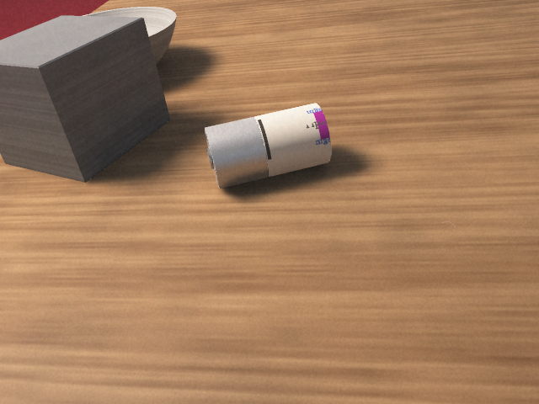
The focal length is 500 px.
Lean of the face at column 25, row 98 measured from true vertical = 0°
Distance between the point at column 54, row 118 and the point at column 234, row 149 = 10.3 centimeters
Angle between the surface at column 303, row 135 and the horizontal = 59°
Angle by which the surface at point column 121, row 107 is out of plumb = 0°
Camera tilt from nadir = 55°
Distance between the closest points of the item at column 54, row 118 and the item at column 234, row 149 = 6.7 centimeters
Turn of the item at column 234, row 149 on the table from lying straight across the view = 14°
